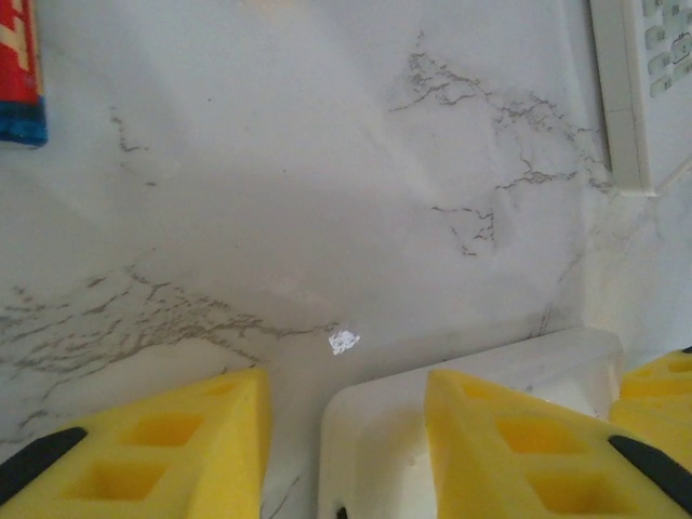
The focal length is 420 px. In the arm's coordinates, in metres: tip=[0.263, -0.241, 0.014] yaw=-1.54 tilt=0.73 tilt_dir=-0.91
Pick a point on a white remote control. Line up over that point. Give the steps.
White remote control: pixel (642, 35)
Spot straight below the gripper: (338, 383)
Error right in the picture: about 0.113 m
Error up in the picture: about 0.099 m
Picture right, in the arm's axes = (cos(yaw), sin(yaw)) = (cos(-1.54), sin(-1.54)) = (0.031, -1.000)
Picture up, in the arm's axes = (-sin(yaw), cos(yaw)) = (1.000, 0.031)
Move = error right * picture right + error up * picture up = 0.113 * (0.031, -1.000) + 0.099 * (1.000, 0.031) = (0.103, -0.110) m
Target = tip + move = (0.263, -0.241) + (0.103, -0.110) = (0.366, -0.351) m
Distance to move = sqrt(0.103^2 + (-0.110)^2) = 0.151 m
Lined up before moving (within 0.02 m)? 0.151 >= 0.02, so no
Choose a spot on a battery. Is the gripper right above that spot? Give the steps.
Battery: pixel (23, 107)
Spot straight below the gripper: (338, 383)
Error right in the picture: about -0.055 m
Error up in the picture: about 0.054 m
Picture right, in the arm's axes = (cos(yaw), sin(yaw)) = (cos(-1.54), sin(-1.54)) = (0.031, -1.000)
Picture up, in the arm's axes = (-sin(yaw), cos(yaw)) = (1.000, 0.031)
Move = error right * picture right + error up * picture up = -0.055 * (0.031, -1.000) + 0.054 * (1.000, 0.031) = (0.052, 0.057) m
Target = tip + move = (0.263, -0.241) + (0.052, 0.057) = (0.315, -0.184) m
Distance to move = sqrt(0.052^2 + 0.057^2) = 0.077 m
Lined up (within 0.02 m)? 0.077 >= 0.02, so no
